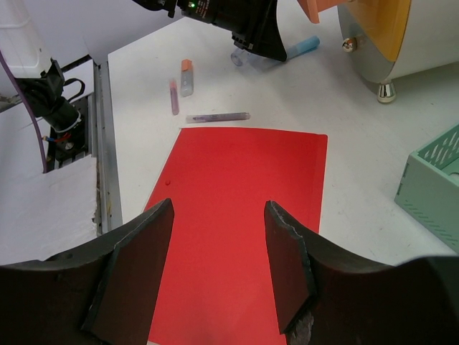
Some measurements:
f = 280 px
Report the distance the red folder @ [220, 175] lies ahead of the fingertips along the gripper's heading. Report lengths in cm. about 18 cm
